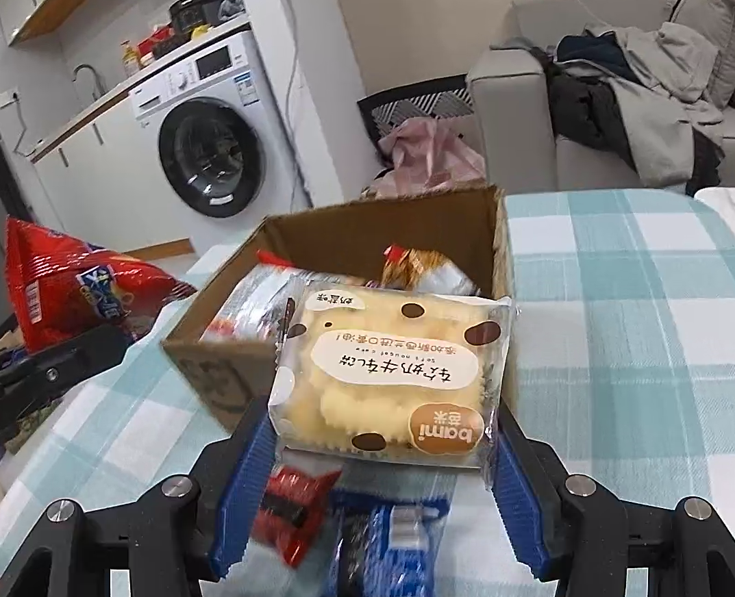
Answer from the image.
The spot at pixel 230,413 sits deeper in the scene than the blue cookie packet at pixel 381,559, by 9.3 cm.
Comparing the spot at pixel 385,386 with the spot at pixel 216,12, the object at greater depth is the spot at pixel 216,12.
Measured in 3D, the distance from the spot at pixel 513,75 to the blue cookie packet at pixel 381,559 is 116.3 cm.
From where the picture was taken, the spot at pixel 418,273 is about 24.5 cm away.
